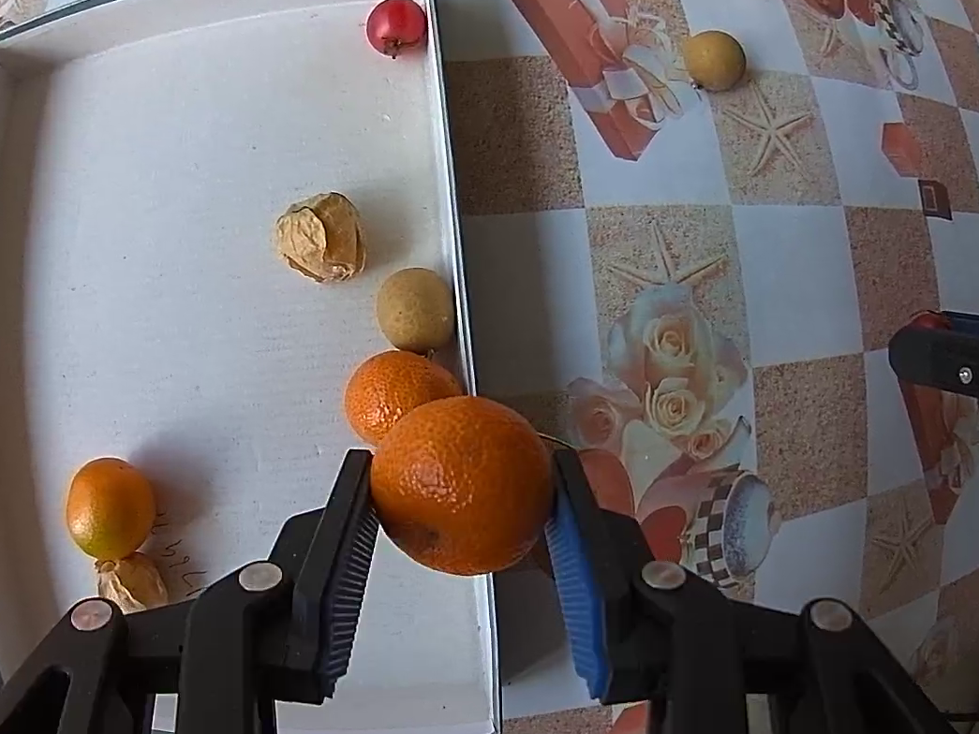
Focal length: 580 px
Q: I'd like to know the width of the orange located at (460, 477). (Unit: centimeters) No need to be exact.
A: approximately 3 centimeters
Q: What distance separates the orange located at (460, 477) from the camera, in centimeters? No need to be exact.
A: approximately 10 centimeters
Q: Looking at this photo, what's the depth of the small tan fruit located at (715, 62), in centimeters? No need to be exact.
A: approximately 20 centimeters
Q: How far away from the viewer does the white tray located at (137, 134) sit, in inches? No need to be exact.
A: approximately 8 inches
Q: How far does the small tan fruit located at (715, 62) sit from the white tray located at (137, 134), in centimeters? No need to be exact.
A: approximately 24 centimeters
